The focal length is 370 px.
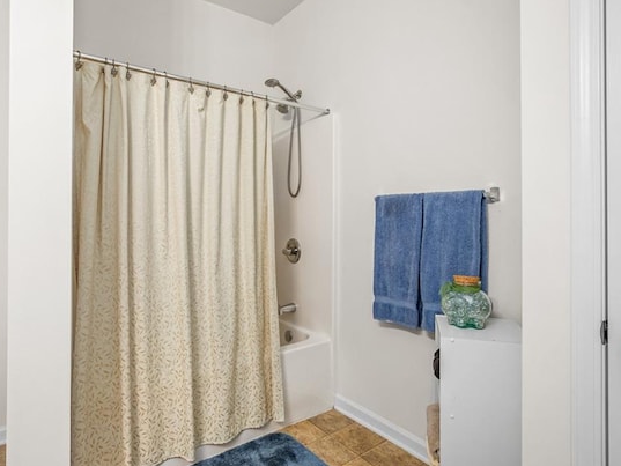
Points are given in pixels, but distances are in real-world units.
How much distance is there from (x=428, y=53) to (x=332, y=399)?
1.93m

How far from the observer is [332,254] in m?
2.19

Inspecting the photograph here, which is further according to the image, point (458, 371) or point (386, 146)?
point (386, 146)

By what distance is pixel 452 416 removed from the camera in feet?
4.09

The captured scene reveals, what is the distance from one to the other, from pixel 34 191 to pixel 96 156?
1.44ft

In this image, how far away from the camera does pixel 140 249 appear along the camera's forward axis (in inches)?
60.6

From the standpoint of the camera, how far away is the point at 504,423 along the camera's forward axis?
121cm

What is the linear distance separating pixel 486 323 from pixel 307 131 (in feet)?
5.07

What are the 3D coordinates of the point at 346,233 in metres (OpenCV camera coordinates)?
(0.21, 0.00, 2.14)

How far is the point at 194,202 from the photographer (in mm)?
1708

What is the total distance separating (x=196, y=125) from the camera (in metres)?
1.71

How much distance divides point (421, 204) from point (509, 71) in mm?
614

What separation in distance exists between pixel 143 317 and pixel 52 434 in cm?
52

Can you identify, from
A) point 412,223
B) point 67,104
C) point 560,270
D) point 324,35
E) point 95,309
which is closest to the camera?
point 560,270

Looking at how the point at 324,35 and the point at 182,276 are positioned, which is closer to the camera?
the point at 182,276

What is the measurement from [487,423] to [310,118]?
1.86m

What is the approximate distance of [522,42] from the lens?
102cm

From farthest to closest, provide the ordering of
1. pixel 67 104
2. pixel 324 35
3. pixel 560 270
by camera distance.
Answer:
pixel 324 35 → pixel 67 104 → pixel 560 270

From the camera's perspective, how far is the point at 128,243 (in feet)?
5.02

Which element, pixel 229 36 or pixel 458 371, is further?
pixel 229 36

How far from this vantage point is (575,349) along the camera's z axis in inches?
36.5

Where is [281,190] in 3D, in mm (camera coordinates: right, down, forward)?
(-207, -301, 2583)

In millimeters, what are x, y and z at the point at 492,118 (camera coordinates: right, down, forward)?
(739, -467, 1529)
